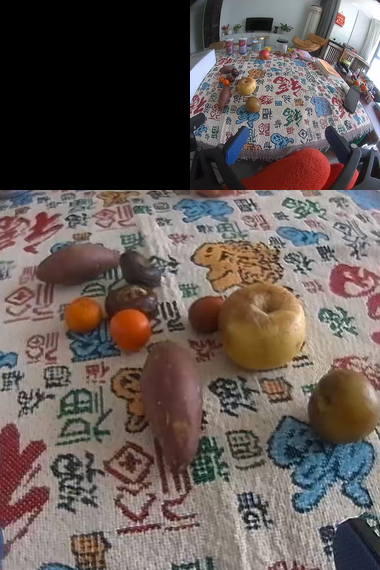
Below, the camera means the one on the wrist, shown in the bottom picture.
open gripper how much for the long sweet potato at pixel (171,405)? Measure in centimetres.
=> About 3.7 cm.
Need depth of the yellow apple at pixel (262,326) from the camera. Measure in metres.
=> Somewhere near 0.258 m.
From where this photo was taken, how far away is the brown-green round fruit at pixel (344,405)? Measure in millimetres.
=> Roughly 228 mm from the viewpoint.
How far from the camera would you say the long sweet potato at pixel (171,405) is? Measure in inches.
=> Close to 9.6 in.
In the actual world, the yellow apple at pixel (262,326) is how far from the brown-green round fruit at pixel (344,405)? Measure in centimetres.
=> Around 7.5 cm, point to point.
